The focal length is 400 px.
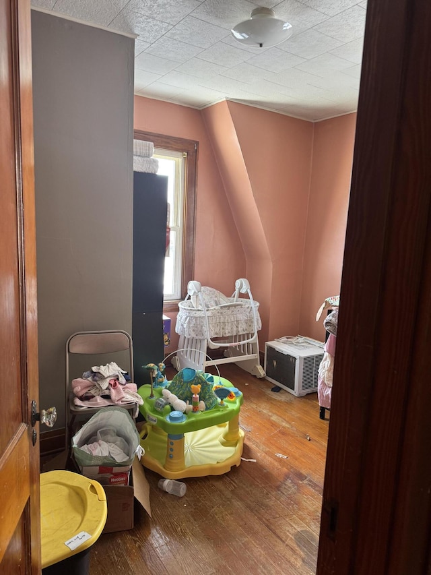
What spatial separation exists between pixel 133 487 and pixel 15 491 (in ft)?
3.57

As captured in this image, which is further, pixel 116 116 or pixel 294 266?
pixel 294 266

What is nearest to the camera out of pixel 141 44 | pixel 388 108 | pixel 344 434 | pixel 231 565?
pixel 388 108

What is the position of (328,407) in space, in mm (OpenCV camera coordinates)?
(804, 854, 2867)

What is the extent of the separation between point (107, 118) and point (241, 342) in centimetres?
209

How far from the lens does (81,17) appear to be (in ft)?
7.18

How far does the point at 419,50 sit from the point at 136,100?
336cm

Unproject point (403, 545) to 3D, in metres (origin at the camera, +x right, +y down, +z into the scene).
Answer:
(0.26, 0.35, 0.55)

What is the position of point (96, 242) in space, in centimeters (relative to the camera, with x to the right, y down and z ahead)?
(-72, -27, 242)

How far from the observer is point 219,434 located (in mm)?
2600

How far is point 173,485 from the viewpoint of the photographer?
2.12 m

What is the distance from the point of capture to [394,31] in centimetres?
50

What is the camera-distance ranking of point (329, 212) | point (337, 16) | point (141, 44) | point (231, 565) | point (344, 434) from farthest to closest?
point (329, 212) → point (141, 44) → point (337, 16) → point (231, 565) → point (344, 434)

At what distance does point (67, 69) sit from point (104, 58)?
237mm

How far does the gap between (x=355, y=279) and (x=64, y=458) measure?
6.89ft

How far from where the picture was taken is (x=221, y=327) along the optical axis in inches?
139

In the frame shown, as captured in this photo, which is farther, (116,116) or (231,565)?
(116,116)

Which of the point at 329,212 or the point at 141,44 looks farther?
the point at 329,212

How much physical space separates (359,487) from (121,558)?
151 cm

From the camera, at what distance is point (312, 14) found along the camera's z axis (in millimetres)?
2037

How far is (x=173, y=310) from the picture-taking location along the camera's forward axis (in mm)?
3930

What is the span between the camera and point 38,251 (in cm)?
225

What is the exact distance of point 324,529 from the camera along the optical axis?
0.66m
